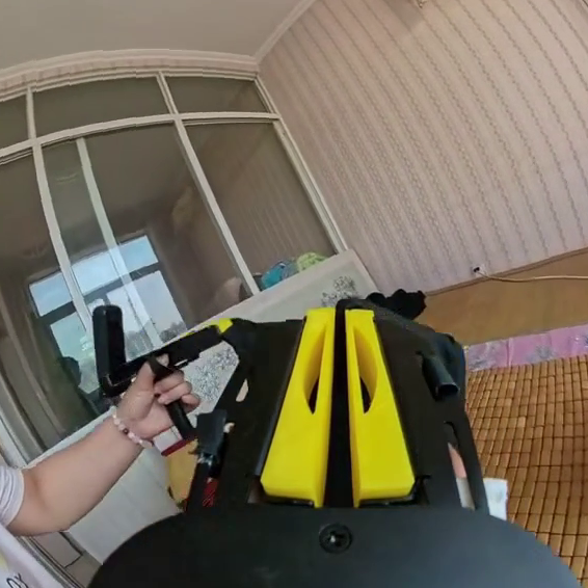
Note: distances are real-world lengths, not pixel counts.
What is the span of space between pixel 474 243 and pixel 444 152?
56.8 centimetres

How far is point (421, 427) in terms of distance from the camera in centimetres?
6.3

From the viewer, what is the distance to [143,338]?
1.318m

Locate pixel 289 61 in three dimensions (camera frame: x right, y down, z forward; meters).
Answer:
(-0.098, -1.791, 1.868)

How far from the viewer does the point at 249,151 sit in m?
2.028

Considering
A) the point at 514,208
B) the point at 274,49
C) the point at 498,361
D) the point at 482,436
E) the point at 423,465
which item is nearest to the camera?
the point at 423,465

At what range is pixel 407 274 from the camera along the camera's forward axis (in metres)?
1.891

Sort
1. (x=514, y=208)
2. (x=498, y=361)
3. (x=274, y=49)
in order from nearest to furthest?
1. (x=498, y=361)
2. (x=514, y=208)
3. (x=274, y=49)

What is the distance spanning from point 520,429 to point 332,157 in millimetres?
1968

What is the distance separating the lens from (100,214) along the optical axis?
4.389 feet

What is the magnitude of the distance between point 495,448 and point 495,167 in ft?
4.786

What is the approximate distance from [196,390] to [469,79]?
2.118 metres

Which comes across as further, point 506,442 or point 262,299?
point 262,299

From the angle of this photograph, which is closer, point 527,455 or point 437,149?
point 527,455

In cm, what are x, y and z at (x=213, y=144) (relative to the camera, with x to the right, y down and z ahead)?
(-58.1, -102.7, 186.7)

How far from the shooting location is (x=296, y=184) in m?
2.152

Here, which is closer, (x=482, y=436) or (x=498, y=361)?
(x=482, y=436)

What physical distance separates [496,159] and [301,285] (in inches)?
53.29

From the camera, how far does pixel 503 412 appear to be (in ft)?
1.744

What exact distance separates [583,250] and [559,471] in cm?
133.4

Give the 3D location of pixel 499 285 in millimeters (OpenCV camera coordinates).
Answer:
(1029, -57, 1235)

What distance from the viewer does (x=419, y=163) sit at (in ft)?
5.082

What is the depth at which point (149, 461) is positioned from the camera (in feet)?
3.658
